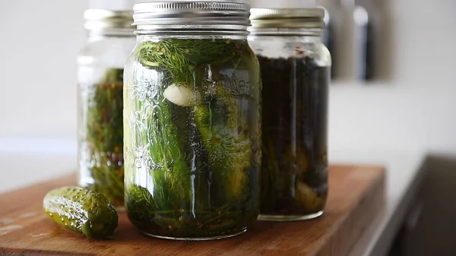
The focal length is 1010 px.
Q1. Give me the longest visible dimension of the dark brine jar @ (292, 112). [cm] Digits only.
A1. 17.4

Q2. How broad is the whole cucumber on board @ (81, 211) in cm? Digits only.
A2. 3.2

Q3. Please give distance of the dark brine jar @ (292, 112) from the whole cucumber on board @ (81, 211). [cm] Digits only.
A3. 19.4

